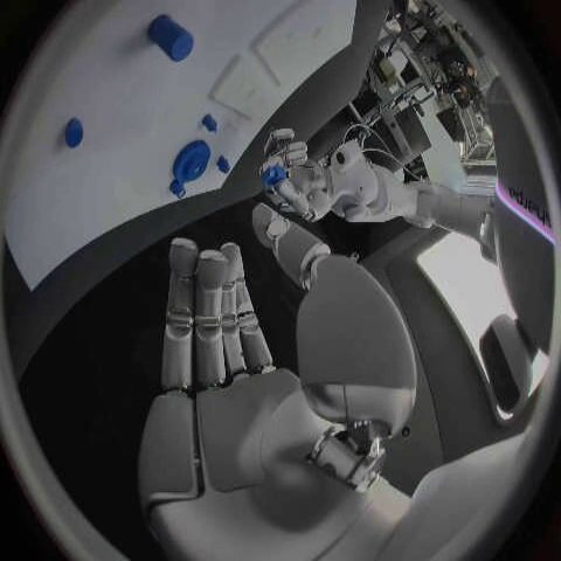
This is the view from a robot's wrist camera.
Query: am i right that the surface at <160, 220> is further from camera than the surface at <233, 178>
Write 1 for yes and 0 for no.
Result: 0
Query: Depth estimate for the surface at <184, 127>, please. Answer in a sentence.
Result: From where the picture was taken, the surface at <184, 127> is about 5 inches away.
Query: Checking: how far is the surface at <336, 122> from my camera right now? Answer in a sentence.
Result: The surface at <336, 122> is at a depth of 40 inches.
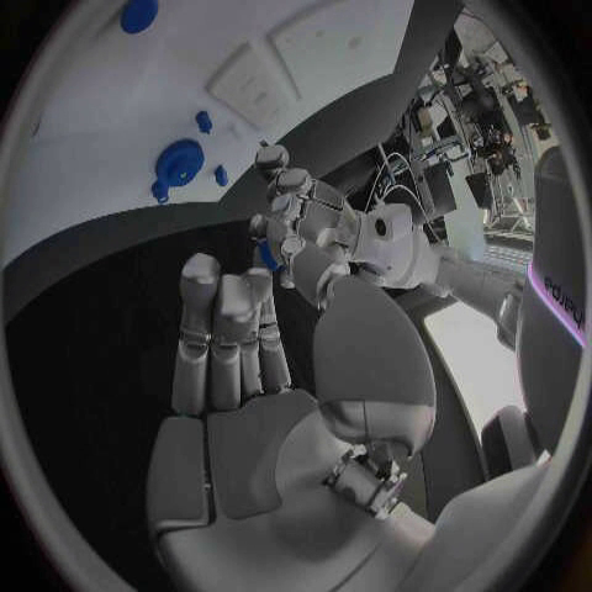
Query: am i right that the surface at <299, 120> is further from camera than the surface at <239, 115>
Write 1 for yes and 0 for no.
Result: 1
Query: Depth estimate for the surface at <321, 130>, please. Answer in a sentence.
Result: From where the picture was taken, the surface at <321, 130> is about 11 inches away.
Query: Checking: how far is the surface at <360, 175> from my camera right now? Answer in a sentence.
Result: The surface at <360, 175> is at a depth of 46 inches.
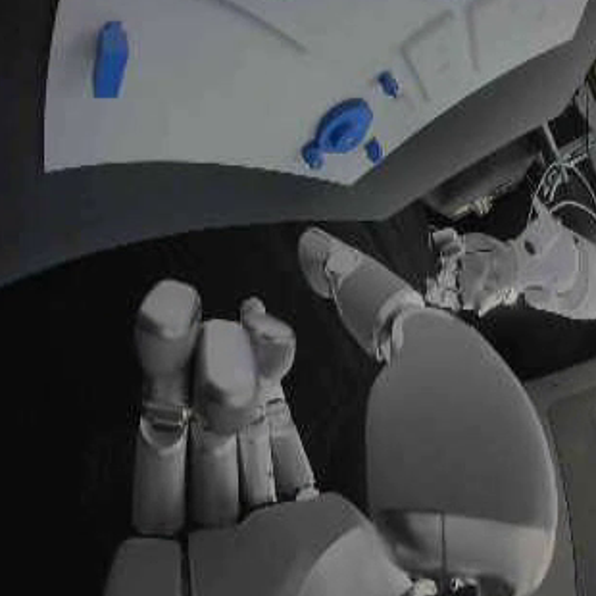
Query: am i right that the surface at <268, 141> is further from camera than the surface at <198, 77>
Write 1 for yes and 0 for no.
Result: 1
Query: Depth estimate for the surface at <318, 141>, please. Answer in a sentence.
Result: From where the picture was taken, the surface at <318, 141> is about 10 inches away.
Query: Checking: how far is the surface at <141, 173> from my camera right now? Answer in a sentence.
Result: The surface at <141, 173> is at a depth of 7 inches.
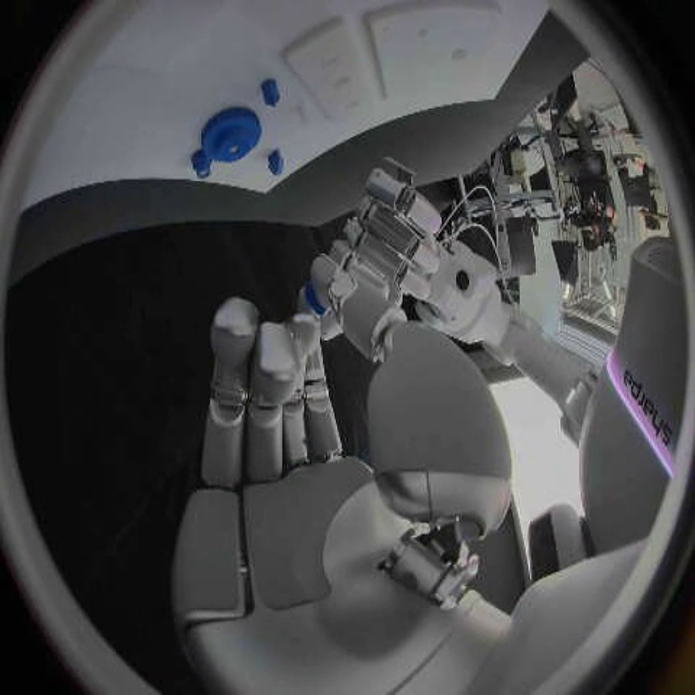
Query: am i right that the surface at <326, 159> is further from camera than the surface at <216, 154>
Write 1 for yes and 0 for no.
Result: 1
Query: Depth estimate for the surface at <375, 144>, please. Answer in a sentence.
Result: From where the picture was taken, the surface at <375, 144> is about 10 inches away.
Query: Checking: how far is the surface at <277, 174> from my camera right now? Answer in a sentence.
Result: The surface at <277, 174> is at a depth of 8 inches.
